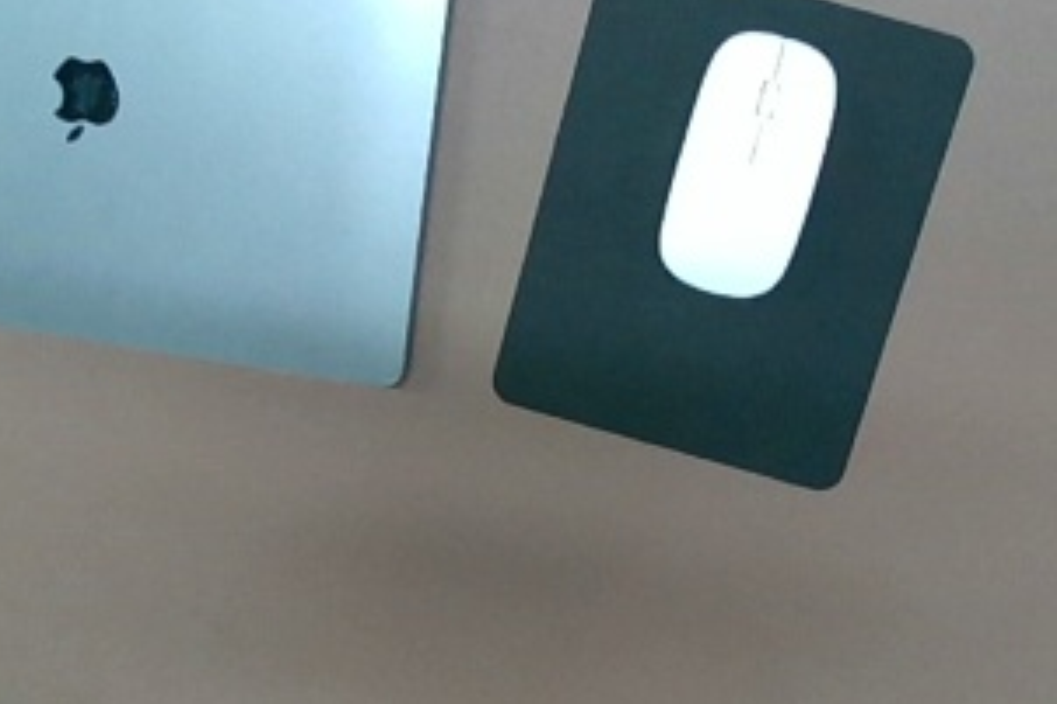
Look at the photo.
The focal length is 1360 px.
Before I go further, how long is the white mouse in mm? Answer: Around 114mm.
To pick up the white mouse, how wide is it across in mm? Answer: Around 59mm.
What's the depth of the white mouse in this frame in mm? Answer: Around 585mm.
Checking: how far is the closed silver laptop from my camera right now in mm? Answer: Around 587mm.
